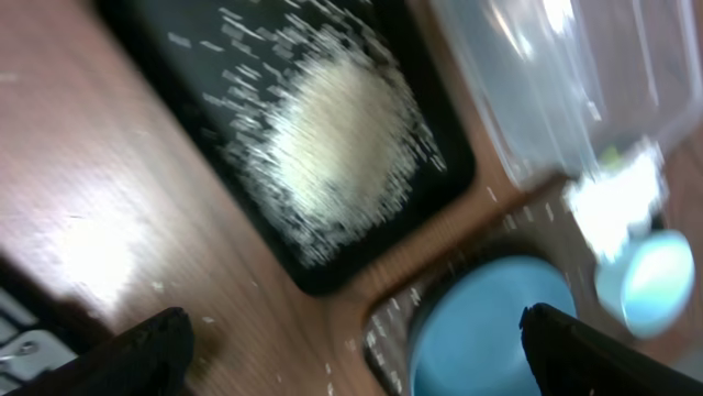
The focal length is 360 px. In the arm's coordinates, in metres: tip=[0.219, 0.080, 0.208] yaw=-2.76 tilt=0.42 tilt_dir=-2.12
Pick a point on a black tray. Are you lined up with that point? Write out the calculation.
Black tray: pixel (183, 75)
Spot straight below the gripper: (263, 187)
Error right in the picture ~ -0.054 m
Error up in the picture ~ 0.086 m
Picture right, in the arm's axes = (cos(yaw), sin(yaw)) = (cos(-2.76), sin(-2.76)) = (-0.928, -0.372)
Picture up, in the arm's axes = (-sin(yaw), cos(yaw)) = (0.372, -0.928)
Move = error right * picture right + error up * picture up = -0.054 * (-0.928, -0.372) + 0.086 * (0.372, -0.928) = (0.082, -0.060) m
Goal = tip + move = (0.219, 0.080) + (0.082, -0.060) = (0.301, 0.020) m
Length of the move = sqrt(0.082**2 + (-0.060)**2) = 0.102 m
Lined up (within 0.02 m)? 0.102 >= 0.02, so no
